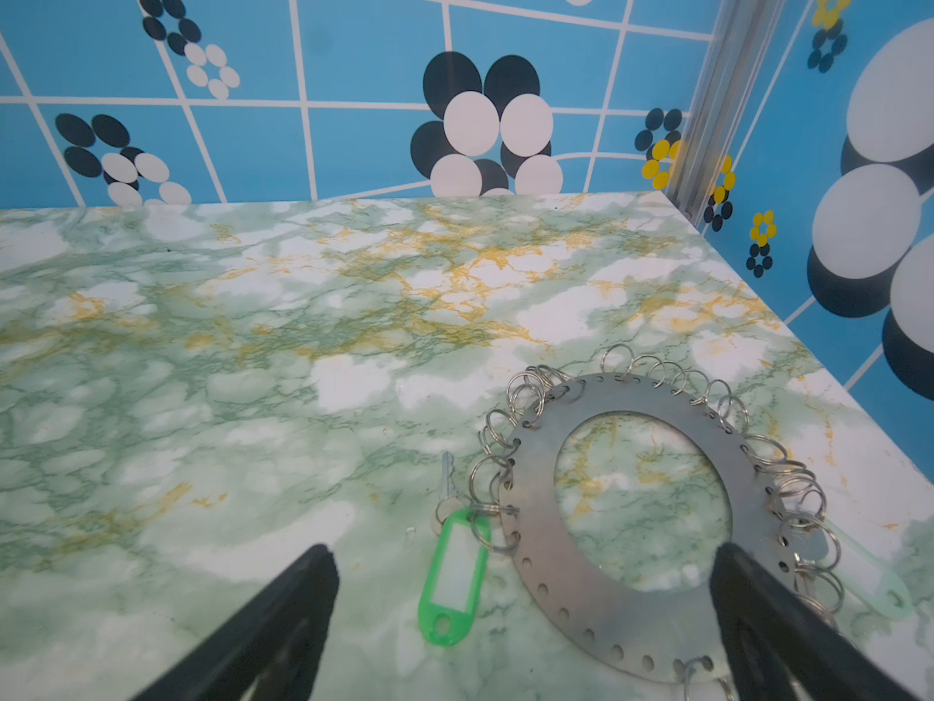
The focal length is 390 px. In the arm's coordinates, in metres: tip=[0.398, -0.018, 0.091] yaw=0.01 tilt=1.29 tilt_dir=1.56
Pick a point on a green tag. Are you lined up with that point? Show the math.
Green tag: at (450, 594)
Going straight down, the gripper lands at: (503, 650)
Gap right in the picture ≈ -0.022 m
Gap up in the picture ≈ 0.017 m
Picture right, in the arm's axes = (cos(yaw), sin(yaw)) = (cos(0.01), sin(0.01)) = (1.000, 0.010)
Picture up, in the arm's axes = (-sin(yaw), cos(yaw)) = (-0.010, 1.000)
Move = gap right * picture right + gap up * picture up = -0.022 * (1.000, 0.010) + 0.017 * (-0.010, 1.000) = (-0.022, 0.017) m
New position = tip + move = (0.398, -0.018) + (-0.022, 0.017) = (0.376, -0.001) m
Length of the move = sqrt((-0.022)^2 + 0.017^2) = 0.028 m
Lined up (within 0.02 m)? 0.028 >= 0.02, so no
